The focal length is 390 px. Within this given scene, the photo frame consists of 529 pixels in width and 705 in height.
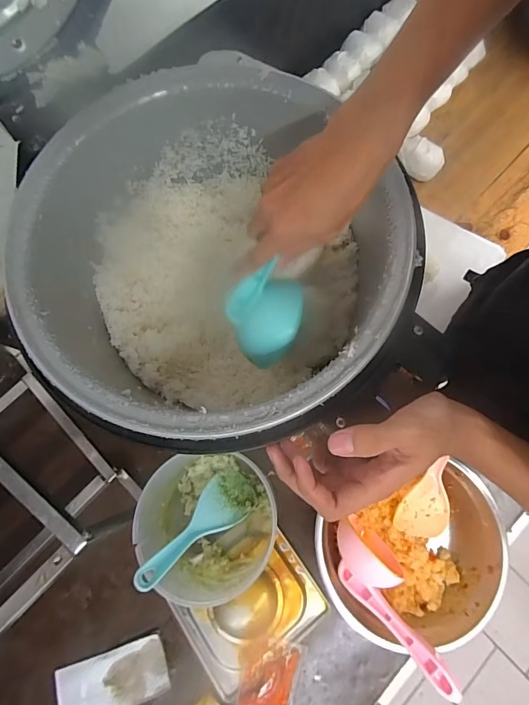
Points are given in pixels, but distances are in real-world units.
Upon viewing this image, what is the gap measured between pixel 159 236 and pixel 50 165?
15.5 centimetres

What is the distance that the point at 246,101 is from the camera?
0.38m

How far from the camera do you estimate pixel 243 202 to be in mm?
510

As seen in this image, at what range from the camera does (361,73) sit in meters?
0.75

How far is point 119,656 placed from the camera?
56.0cm

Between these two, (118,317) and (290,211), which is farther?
(118,317)

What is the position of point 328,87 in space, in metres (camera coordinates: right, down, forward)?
(0.135, -0.562, 0.757)

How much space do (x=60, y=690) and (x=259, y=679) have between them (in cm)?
25.7

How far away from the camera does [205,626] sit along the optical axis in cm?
56.3

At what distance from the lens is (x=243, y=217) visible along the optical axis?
19.98 inches

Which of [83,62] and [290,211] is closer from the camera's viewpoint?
[290,211]

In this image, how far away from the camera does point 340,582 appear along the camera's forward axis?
52.0cm

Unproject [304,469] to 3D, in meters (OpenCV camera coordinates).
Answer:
(0.030, 0.083, 0.294)

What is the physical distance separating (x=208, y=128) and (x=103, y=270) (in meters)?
0.21

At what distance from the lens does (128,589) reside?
0.57 meters

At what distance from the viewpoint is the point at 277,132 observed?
16.19 inches

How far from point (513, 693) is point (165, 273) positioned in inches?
59.12

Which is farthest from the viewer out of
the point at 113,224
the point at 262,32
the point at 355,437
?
the point at 262,32

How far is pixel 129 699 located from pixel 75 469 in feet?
0.98

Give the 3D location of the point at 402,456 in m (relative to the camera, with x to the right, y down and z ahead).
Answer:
(0.102, 0.073, 0.289)

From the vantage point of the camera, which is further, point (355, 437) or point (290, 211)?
point (290, 211)

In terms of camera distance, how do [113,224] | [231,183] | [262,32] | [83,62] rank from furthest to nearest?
[262,32], [231,183], [113,224], [83,62]

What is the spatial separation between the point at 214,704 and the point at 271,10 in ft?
3.39
